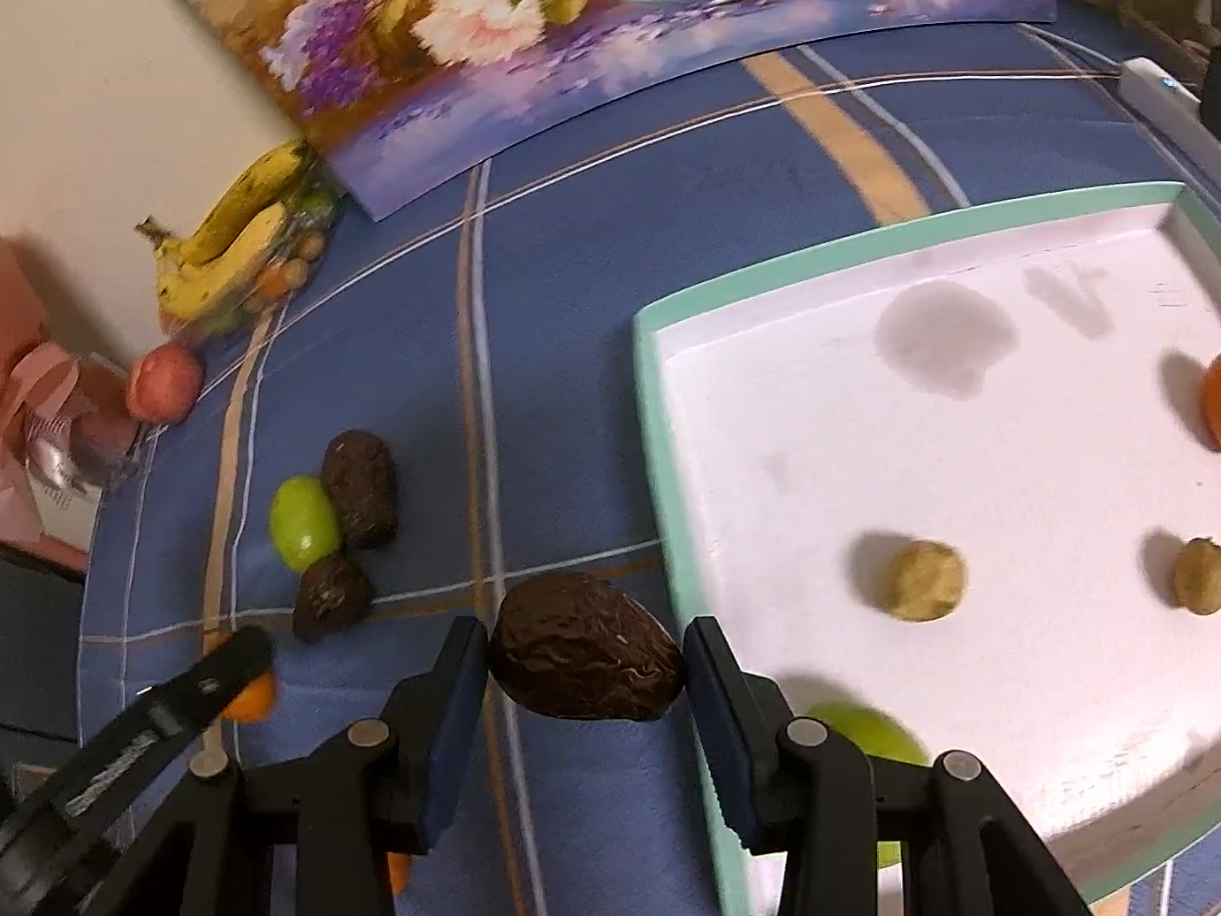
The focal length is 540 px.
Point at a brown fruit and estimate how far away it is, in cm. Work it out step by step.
Location: (575, 648)
Endpoints: (490, 644), (676, 647)
Apparent span = √((676 − 490)² + (647 − 644)²) = 186 px
Real span ≈ 4.1 cm
Depth = focal length × real span ÷ apparent span = 540 × 4.1 ÷ 186 = 11.9 cm
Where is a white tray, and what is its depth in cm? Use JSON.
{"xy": [992, 389], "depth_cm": 15.1}
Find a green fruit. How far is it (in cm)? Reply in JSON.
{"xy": [305, 532], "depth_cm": 23.8}
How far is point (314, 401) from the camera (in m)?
0.312
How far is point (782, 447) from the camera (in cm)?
18.1
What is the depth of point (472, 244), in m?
0.293
